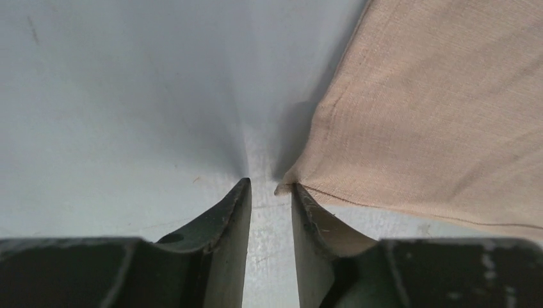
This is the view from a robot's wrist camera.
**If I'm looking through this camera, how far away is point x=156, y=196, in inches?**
Close to 6.0 inches.

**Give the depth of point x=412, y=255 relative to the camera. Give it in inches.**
Maybe 1.3 inches.

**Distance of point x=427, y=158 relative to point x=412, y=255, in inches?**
Best guess: 6.1 inches.

